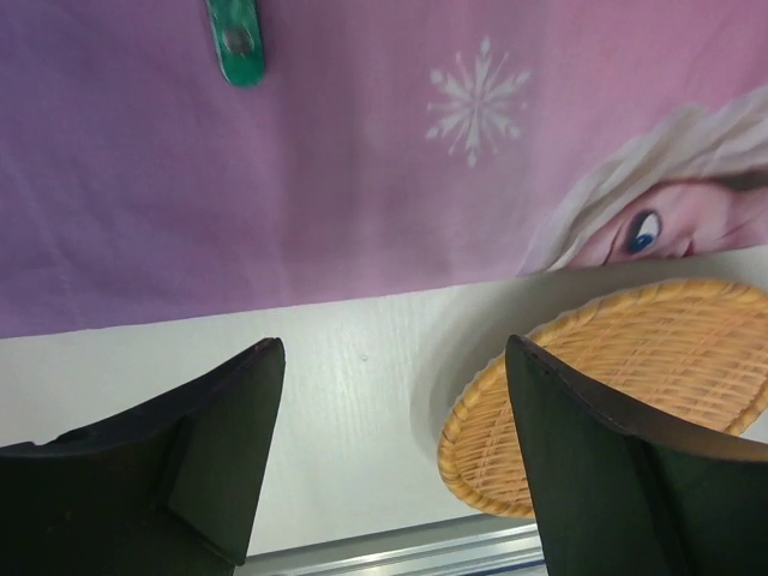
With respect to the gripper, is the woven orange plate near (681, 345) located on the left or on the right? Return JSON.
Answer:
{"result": "right"}
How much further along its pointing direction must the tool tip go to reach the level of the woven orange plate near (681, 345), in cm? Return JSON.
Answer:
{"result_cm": 4.0}
